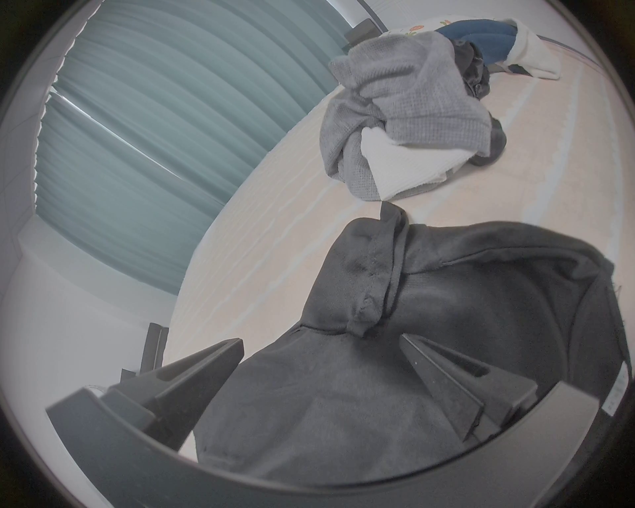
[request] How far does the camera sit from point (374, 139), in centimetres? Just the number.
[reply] 14.9
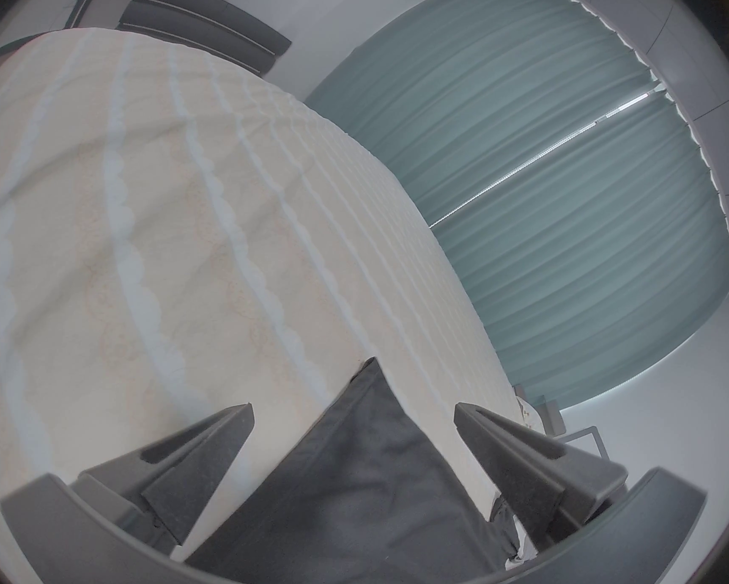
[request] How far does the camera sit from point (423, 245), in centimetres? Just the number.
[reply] 69.8
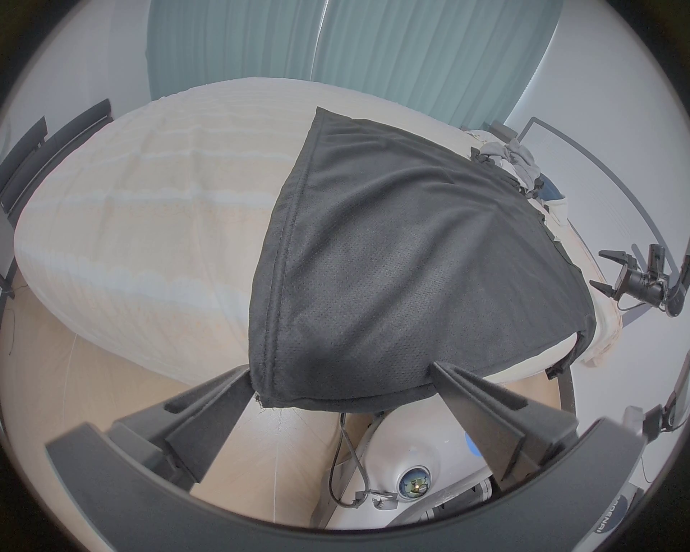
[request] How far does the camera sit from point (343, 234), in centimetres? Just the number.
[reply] 11.6
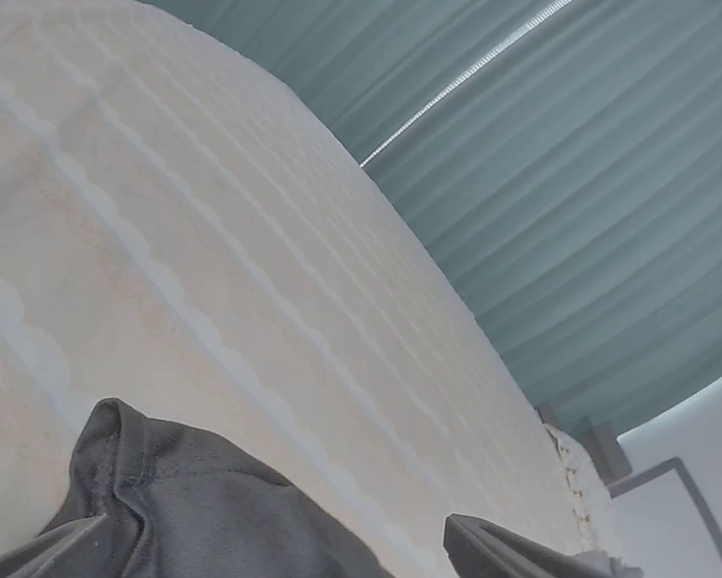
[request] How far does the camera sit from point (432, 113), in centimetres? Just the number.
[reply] 135.0
